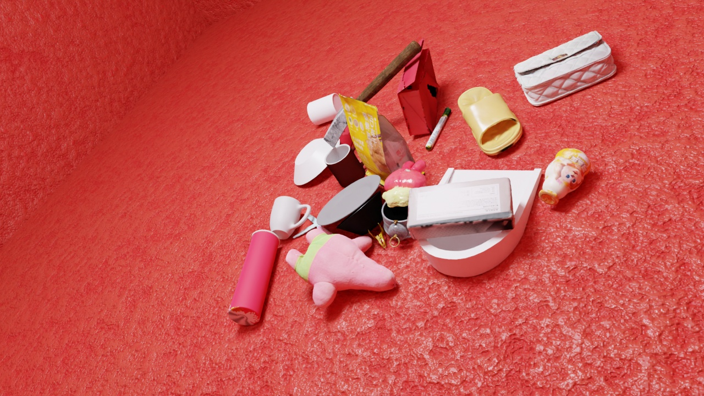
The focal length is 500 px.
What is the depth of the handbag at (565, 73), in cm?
112.1
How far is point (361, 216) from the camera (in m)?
1.054
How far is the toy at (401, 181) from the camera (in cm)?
103.8
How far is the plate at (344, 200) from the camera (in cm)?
115.7
